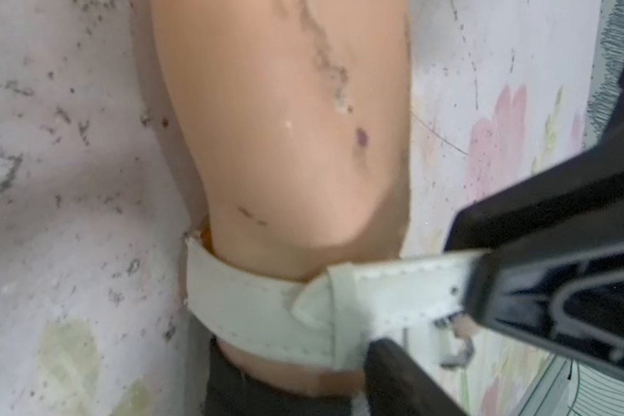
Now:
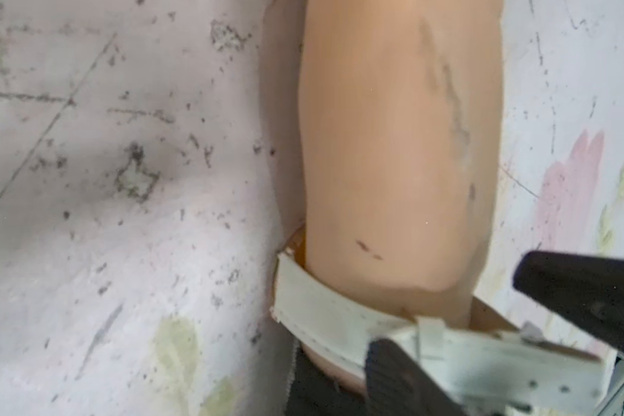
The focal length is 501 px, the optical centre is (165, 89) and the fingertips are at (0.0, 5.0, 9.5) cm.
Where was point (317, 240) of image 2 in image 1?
[214, 216]
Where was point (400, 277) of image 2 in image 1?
[290, 239]
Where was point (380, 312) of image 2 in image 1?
[283, 281]
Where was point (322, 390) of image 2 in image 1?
[230, 382]
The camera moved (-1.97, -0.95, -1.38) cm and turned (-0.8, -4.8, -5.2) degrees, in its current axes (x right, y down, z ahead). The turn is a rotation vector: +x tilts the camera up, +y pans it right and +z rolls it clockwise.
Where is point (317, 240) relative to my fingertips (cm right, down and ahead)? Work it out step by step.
Match in image 1: (214, 216)
Lens distortion: small
Corrected for the turn = (214, 216) rotated by (0.8, 4.8, 5.2) degrees = (245, 216)
Parallax in x = 245 − 317 = -72 px
Pixels from centre = 245 − 165 = 80 px
Depth = (focal length × move right − pixels from centre × move ahead) / parallax = (501 × (-1.97) − 80 × (-1.38)) / (-72) = (-986.97 − (-110.4)) / (-72) = -876.57 / (-72) = 12.2 cm
Right of the camera ≈ 3.7 cm
Down from the camera ≈ 3.4 cm
Offset = (right, down, depth) − fingertips = (3.7, 3.4, 12.2) − (0.0, 5.0, 9.5) = (3.7, -1.6, 2.7) cm
Would closing now pinch that exact spot? no
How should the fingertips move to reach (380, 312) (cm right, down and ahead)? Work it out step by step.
Match in image 1: (283, 281)
Lens distortion: small
Corrected for the turn = (283, 281) rotated by (0.8, 4.8, 5.2) degrees = (309, 289)
Parallax in x = 309 − 380 = -71 px
Pixels from centre = 309 − 165 = 144 px
Depth = (focal length × move right − pixels from centre × move ahead) / parallax = (501 × (-1.97) − 144 × (-1.38)) / (-71) = (-986.97 − (-198.72)) / (-71) = -788.25 / (-71) = 11.1 cm
Right of the camera ≈ 4.8 cm
Down from the camera ≈ 4.6 cm
Offset = (right, down, depth) − fingertips = (4.8, 4.6, 11.1) − (0.0, 5.0, 9.5) = (4.8, -0.4, 1.6) cm
Would closing now pinch that exact spot? no
